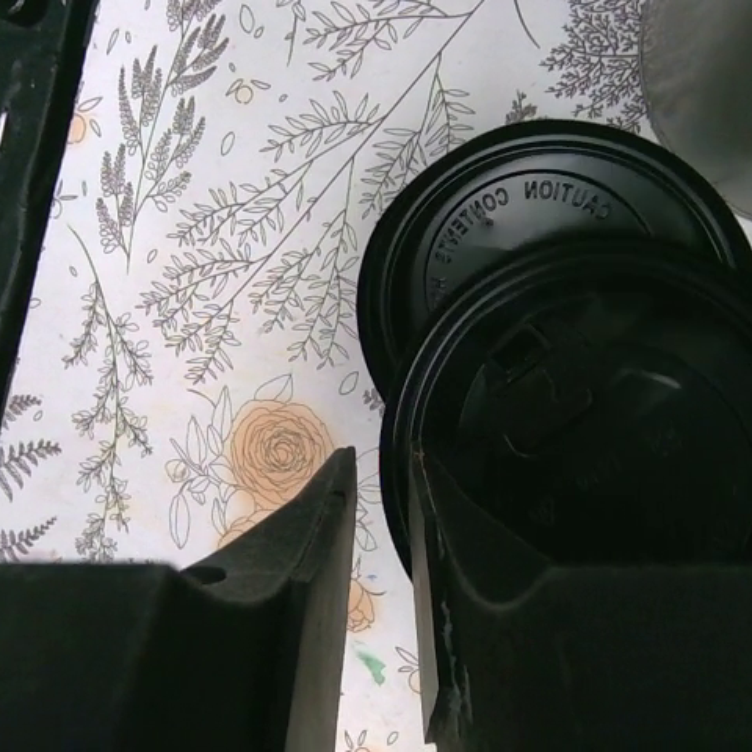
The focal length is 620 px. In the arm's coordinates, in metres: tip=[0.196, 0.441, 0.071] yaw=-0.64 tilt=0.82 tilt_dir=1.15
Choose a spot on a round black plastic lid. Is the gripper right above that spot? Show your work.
Round black plastic lid: pixel (622, 423)
Going straight down, the gripper lands at: (381, 461)
Error right in the picture ≈ 0.055 m
Error up in the picture ≈ 0.011 m
Picture right, in the arm's axes = (cos(yaw), sin(yaw)) = (cos(-0.64), sin(-0.64)) = (0.802, -0.597)
Picture up, in the arm's axes = (-sin(yaw), cos(yaw)) = (0.597, 0.802)
Move = error right · picture right + error up · picture up = 0.055 · (0.802, -0.597) + 0.011 · (0.597, 0.802) = (0.051, -0.024) m
Target = tip + move = (0.196, 0.441) + (0.051, -0.024) = (0.247, 0.417) m
Length of the move = √(0.051² + (-0.024)²) = 0.056 m
Lined up (within 0.02 m)? 0.056 ≥ 0.02, so no
